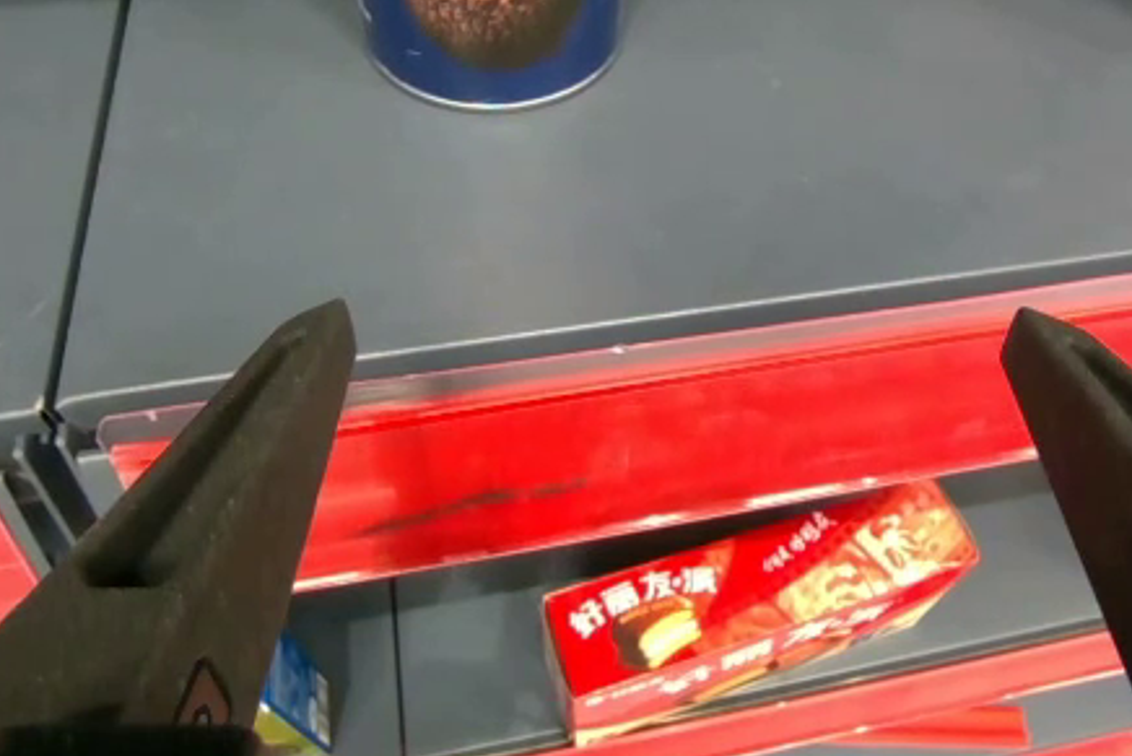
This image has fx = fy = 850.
(1) Okay, and how long is the cracker box at x=684, y=627?
Solution: It comes to about 22.9 centimetres.
(2) Please report the distance between the lens and the cracker box at x=684, y=627.
Solution: Roughly 43.0 centimetres from the viewpoint.
